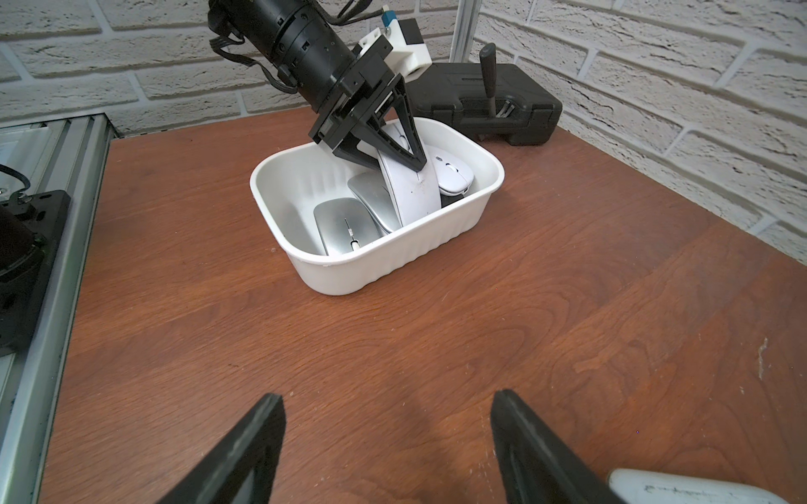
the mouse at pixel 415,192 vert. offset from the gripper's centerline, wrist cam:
0.006 metres up
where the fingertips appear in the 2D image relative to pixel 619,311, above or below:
below
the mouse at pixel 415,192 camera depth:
0.287 metres
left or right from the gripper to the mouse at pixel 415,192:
right
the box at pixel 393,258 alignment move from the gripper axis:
0.001 metres right, then 0.034 metres down
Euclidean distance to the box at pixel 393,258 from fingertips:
0.167 metres
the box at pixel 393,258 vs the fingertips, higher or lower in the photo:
higher
